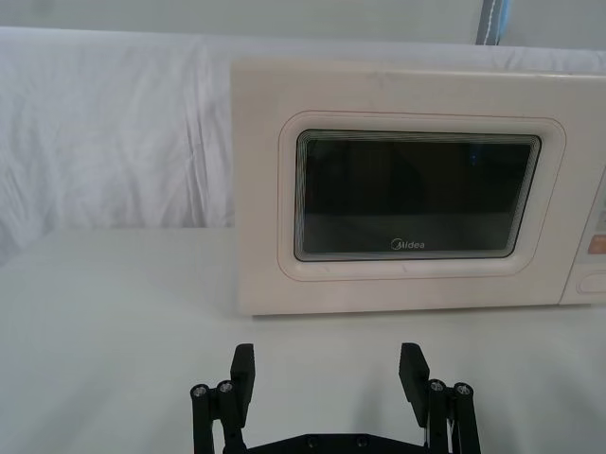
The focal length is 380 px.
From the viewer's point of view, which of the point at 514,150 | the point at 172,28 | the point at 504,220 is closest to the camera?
the point at 514,150

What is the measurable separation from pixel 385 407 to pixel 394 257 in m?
0.142

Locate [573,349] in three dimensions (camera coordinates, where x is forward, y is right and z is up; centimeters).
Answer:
(36.8, 26.5, -12.1)

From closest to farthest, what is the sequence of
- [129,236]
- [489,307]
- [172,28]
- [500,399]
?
[500,399], [489,307], [129,236], [172,28]

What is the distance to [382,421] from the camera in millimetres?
294

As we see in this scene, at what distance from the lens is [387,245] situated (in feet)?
1.235

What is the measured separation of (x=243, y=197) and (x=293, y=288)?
11.0 cm

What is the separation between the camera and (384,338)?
0.380 meters

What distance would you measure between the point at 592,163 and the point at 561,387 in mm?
210

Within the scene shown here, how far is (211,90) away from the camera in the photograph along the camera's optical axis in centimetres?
61.3

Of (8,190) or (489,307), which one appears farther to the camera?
(8,190)

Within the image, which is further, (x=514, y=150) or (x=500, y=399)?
(x=514, y=150)

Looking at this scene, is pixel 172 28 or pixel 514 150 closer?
pixel 514 150

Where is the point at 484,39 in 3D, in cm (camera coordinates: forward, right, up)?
(86.1, 41.3, 43.6)

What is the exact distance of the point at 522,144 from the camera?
34.5 centimetres

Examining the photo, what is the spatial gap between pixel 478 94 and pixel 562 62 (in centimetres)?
51.4

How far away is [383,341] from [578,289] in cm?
23.0

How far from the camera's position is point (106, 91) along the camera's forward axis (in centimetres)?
59.6

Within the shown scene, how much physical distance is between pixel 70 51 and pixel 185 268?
39.4cm

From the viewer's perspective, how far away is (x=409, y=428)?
0.288 meters

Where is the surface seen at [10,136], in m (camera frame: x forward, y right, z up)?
(0.602, -0.477, 0.147)

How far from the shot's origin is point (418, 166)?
13.57 inches

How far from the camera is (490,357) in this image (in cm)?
35.7
